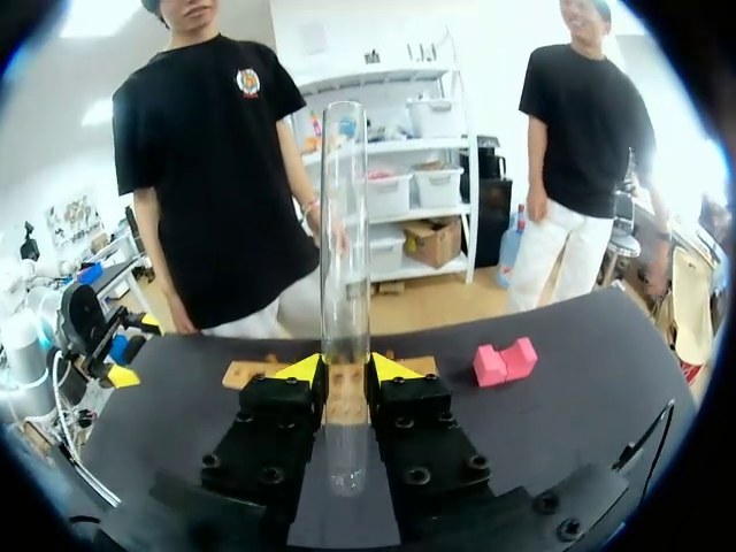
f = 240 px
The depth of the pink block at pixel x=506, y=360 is 0.269 m.
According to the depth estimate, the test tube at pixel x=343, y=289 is 0.100 m from the camera.
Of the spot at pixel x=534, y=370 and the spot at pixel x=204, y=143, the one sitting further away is the spot at pixel x=204, y=143.
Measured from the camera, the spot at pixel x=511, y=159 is 1.553 m away.
